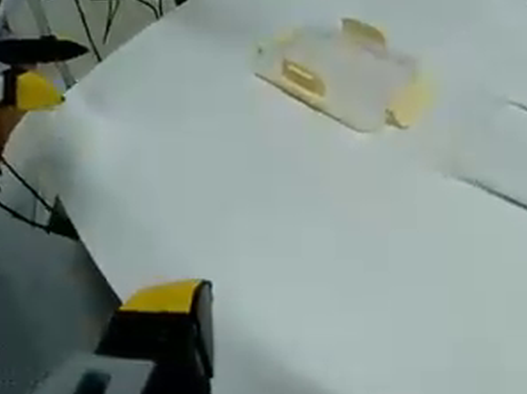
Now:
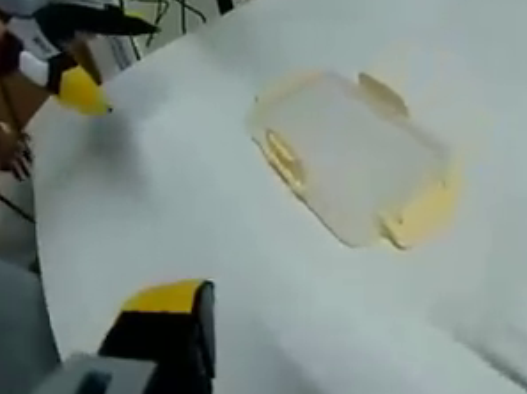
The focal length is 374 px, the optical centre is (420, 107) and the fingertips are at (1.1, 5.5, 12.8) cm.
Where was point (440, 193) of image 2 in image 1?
[416, 90]
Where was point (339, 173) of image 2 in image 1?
[347, 84]
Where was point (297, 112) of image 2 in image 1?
[302, 50]
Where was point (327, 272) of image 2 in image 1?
[351, 152]
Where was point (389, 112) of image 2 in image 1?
[368, 44]
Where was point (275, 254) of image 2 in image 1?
[308, 148]
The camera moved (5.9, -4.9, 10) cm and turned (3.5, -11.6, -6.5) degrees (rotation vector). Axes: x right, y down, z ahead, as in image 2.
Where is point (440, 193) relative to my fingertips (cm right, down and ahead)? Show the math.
Same point in image 1: (416, 90)
Lens distortion: small
Corrected for the turn = (416, 90) rotated by (-3.5, 11.6, 6.5) degrees = (493, 117)
Disparity in y = 117 - 193 = -76 px
Pixels from centre = 117 - 107 = 10 px
Depth = (focal length * move down - pixels from centre * move ahead) / disparity = (374 * (-4.9) - 10 * 10) / (-76) = (-1832.6 - 100) / (-76) = -1932.6 / (-76) = 25.4 cm
Right of the camera ~ 1.3 cm
Down from the camera ~ 6.0 cm
Offset = (right, down, depth) - fingertips = (1.3, 6.0, 25.4) - (1.1, 5.5, 12.8) = (0.2, 0.5, 12.6) cm
Would closing now pinch that exact spot? no
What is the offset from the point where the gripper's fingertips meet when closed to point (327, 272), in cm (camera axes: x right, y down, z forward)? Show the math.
Same point in image 1: (351, 152)
Lens distortion: too large to triangulate
Depth by eye ~ 21.2 cm
Right of the camera ~ -5.8 cm
Down from the camera ~ 10.3 cm
Offset = (right, down, depth) - fingertips = (-5.8, 10.3, 21.2) - (1.1, 5.5, 12.8) = (-6.9, 4.8, 8.4) cm
Would closing now pinch that exact spot? no
